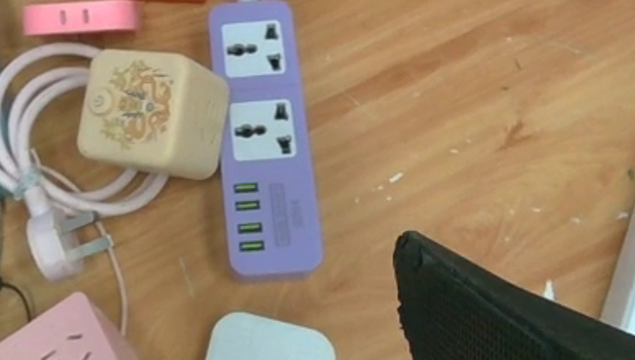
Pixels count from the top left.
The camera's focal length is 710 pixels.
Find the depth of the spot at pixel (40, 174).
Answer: Approx. 35.2 centimeters.
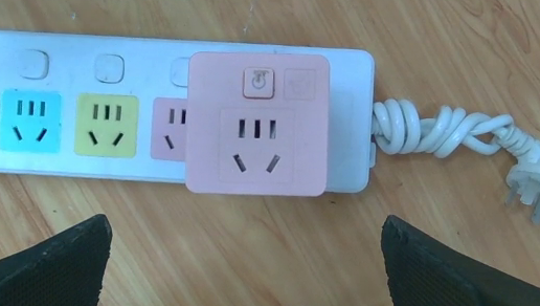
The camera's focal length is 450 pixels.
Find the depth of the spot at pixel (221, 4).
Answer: Approx. 27.7 centimeters.
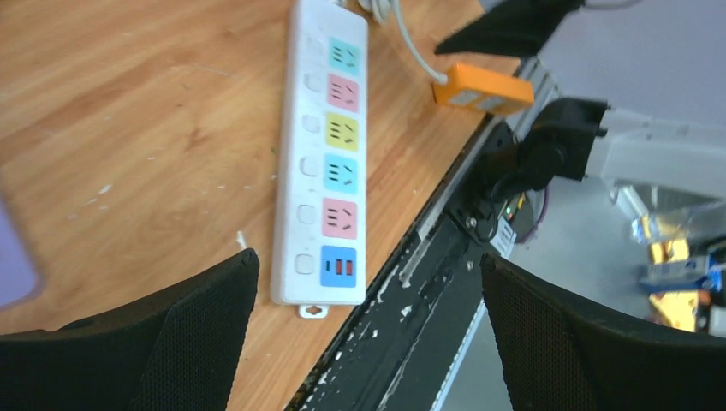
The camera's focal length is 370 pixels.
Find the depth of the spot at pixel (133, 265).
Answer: Approx. 25.9 centimeters.
